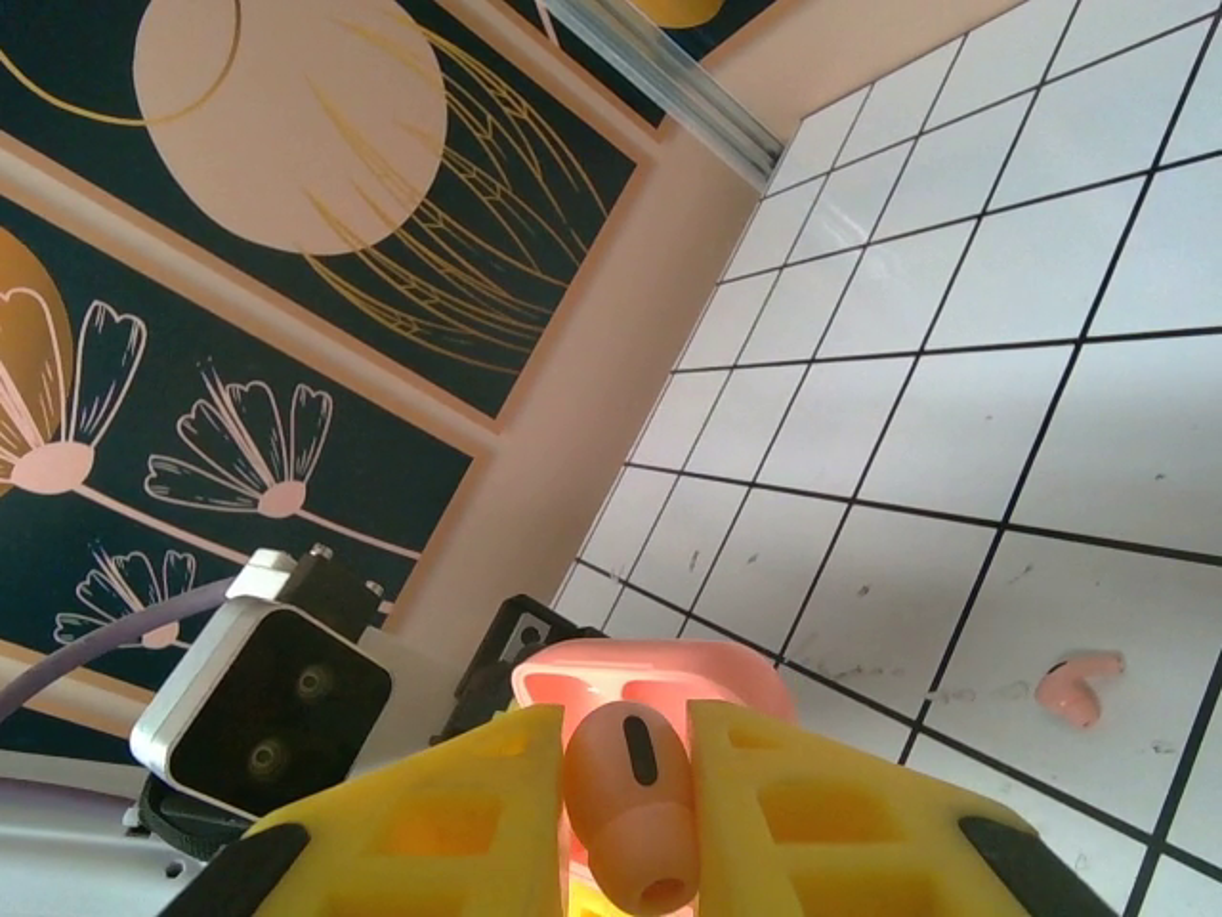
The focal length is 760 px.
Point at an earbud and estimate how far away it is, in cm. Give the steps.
Pixel: (1062, 692)
Edges: (1062, 714), (1093, 653)
Span in the image = √((1093 − 1062)² + (714 − 653)²) = 68 px
True span ≈ 2.7 cm
Distance from the camera = focal length × true span ÷ span in the image = 760 × 2.7 ÷ 68 = 30.2 cm
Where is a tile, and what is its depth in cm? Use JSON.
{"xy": [957, 444], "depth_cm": 39.4}
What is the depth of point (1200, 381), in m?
0.305
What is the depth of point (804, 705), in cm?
39.3
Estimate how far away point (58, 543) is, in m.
0.601
